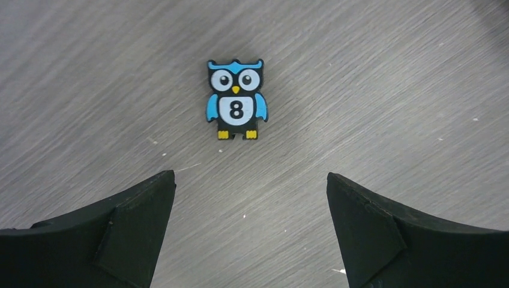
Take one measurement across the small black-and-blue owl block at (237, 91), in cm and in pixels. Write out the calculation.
Actual size ≈ 6.2 cm
Edge pixels: (237, 59), (237, 133)
Size in pixels = 133 − 59 = 74 px
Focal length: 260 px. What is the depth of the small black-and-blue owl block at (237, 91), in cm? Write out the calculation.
Distance = focal length × actual size ÷ size in pixels = 260 × 6.2 ÷ 74 = 21.8 cm
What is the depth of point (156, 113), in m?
0.243
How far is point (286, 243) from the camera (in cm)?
27.2
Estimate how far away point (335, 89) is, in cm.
23.3
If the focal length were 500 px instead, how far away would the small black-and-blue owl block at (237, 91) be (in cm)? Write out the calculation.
Distance = focal length × actual size ÷ size in pixels = 500 × 6.2 ÷ 74 = 41.9 cm
